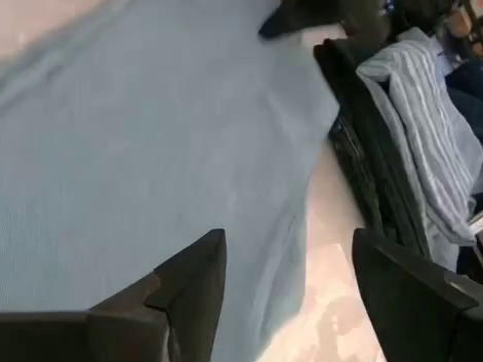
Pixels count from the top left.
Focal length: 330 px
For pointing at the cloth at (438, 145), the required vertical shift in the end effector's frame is down.
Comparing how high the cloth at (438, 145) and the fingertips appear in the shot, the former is higher.
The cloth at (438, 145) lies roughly 41.0 cm from the fingertips.
